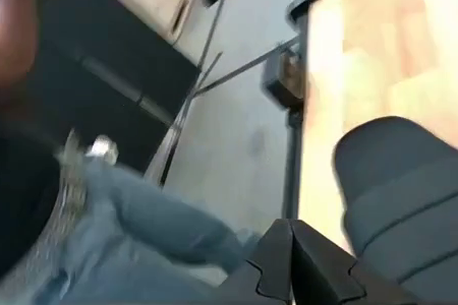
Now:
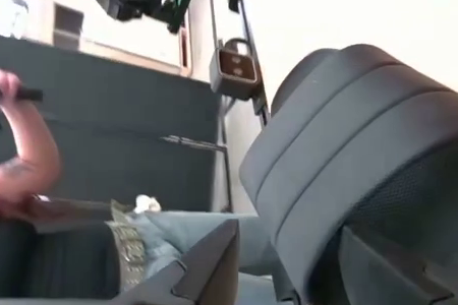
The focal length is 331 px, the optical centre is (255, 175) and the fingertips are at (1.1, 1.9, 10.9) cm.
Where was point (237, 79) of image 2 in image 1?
[289, 90]
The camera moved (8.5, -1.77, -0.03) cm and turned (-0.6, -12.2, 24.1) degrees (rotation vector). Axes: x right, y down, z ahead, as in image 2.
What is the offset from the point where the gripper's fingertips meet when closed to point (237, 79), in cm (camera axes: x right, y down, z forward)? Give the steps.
Match in image 1: (289, 90)
Lens distortion: small
Corrected for the turn = (289, 90) rotated by (0.6, 12.2, -24.1) degrees = (320, 62)
Shift in x = 320 − 237 = 83 px
Pixels from centre = 320 − 255 = 65 px
Depth = (focal length × move right − pixels from centre × move ahead) / shift = (331 × 8.5 − 65 × (-0.03)) / 83 = (2813.5 − (-1.95)) / 83 = 2815.45 / 83 = 33.9 cm
Right of the camera = (x − centre x) × depth / focal length = (237 − 255) × 33.9 / 331 = -1.8 cm
Down from the camera = (y − centre y) × depth / focal length = (79 − 175) × 33.9 / 331 = -9.8 cm
Offset = (right, down, depth) − fingertips = (-1.8, -9.8, 33.9) − (1.1, 1.9, 10.9) = (-2.9, -11.7, 23.0) cm
Between the fingers? no
